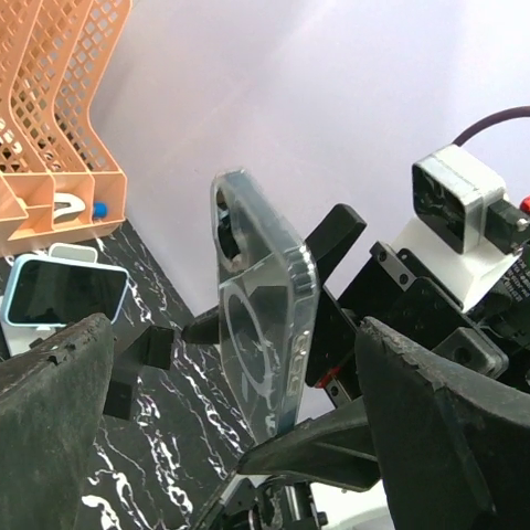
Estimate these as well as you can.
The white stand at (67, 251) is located 16.3 inches from the end effector's fingertips.
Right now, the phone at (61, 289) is 16.2 inches from the gripper tips.
